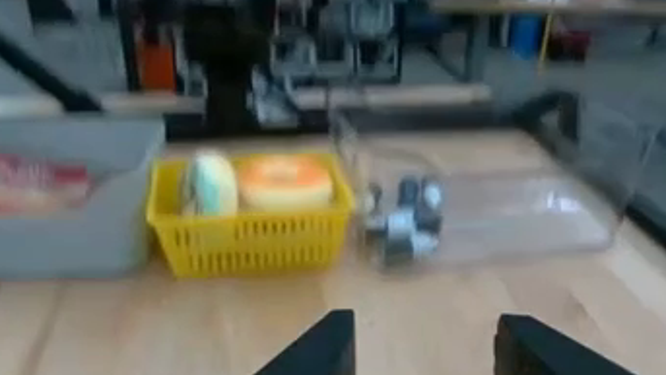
Point 241,255 — depth?
48.2 cm.
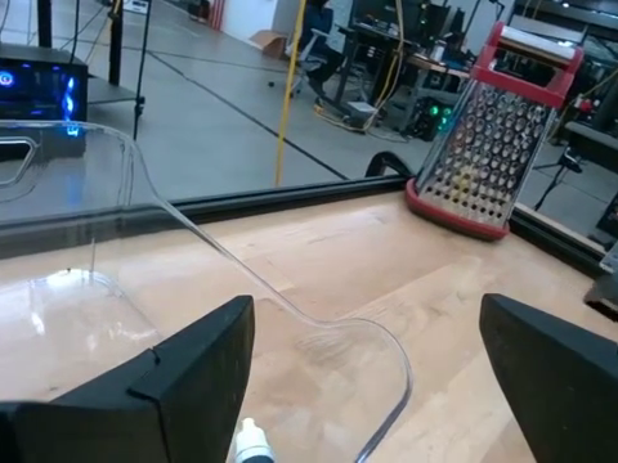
Point 426,377 — depth?
30.7 cm.
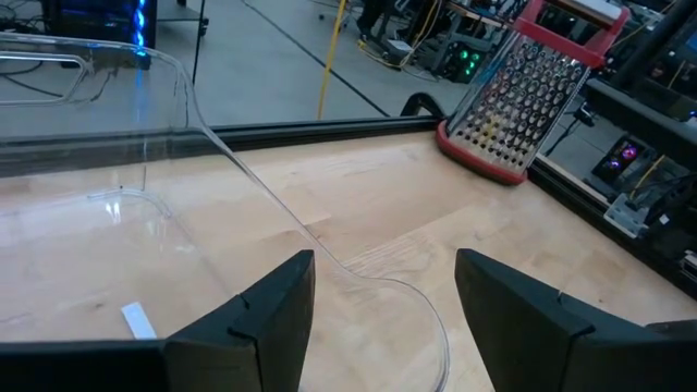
Point 17,101 — depth?
20.7 cm.
